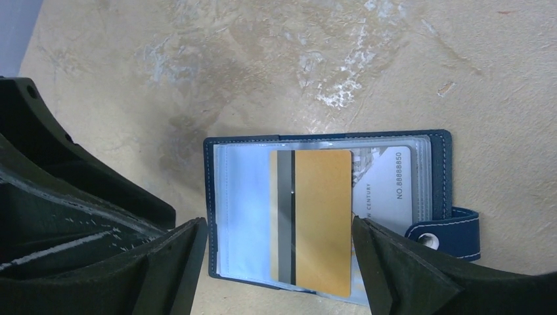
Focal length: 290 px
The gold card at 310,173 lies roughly 0.04 meters from the fingertips.
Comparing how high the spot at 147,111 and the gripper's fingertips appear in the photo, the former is higher.
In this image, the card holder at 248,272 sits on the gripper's left.
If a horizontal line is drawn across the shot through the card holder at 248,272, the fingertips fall above it.
